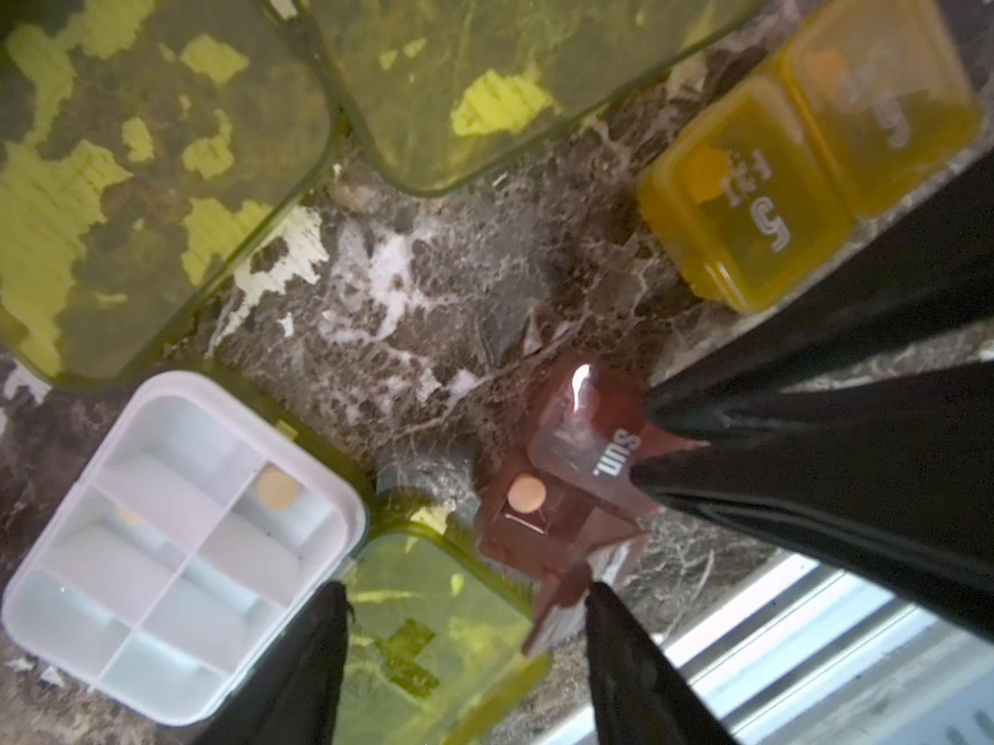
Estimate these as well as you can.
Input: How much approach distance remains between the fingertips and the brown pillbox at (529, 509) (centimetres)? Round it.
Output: 2 cm
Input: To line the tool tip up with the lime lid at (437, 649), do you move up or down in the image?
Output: down
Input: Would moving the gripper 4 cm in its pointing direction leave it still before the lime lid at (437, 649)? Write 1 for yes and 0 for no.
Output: 0
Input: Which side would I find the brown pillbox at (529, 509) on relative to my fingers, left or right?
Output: right
